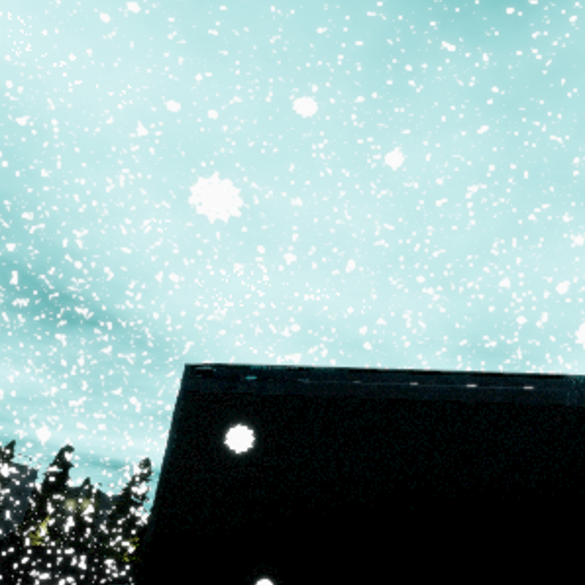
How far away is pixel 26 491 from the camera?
3229 inches

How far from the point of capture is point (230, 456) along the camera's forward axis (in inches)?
178

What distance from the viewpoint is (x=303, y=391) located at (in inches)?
180

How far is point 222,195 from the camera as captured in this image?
1.60 metres

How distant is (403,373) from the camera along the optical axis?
4462 millimetres

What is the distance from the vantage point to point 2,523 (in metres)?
77.9

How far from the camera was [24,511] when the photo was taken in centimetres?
8267

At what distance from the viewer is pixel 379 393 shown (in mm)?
4391
